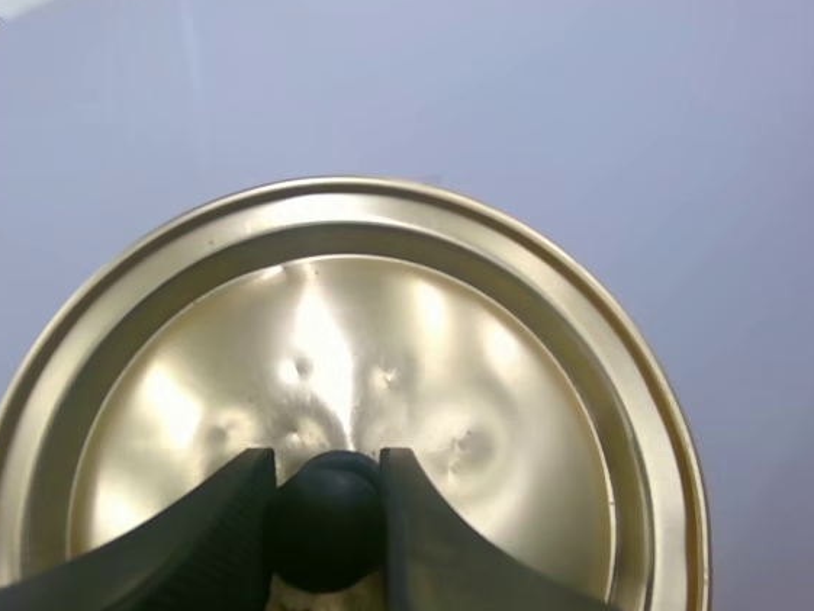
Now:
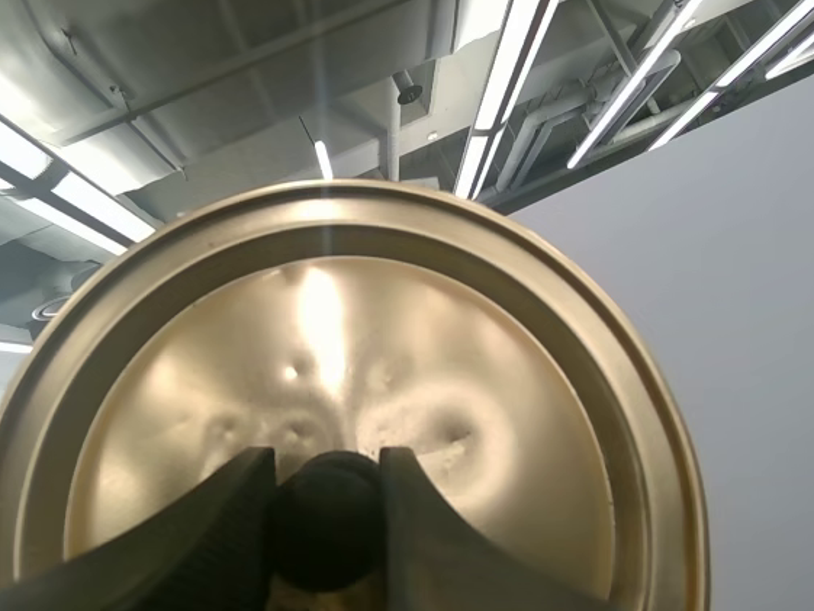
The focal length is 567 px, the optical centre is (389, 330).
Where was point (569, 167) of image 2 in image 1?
out of view
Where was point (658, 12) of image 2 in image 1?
out of view
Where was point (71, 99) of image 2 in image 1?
out of view
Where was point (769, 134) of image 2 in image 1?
out of view
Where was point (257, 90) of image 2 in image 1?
out of view
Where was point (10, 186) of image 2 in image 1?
out of view
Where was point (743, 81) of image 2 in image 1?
out of view
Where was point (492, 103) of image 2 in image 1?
out of view
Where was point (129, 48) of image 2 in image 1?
out of view
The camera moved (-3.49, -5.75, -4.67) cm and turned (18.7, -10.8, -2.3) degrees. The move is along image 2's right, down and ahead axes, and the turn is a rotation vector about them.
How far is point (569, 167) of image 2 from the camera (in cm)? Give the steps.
In image 1: out of view, so can't triangulate
Depth ≈ 463.9 cm
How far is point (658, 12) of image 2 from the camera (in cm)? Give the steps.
In image 1: out of view, so can't triangulate
Depth ≈ 305.8 cm
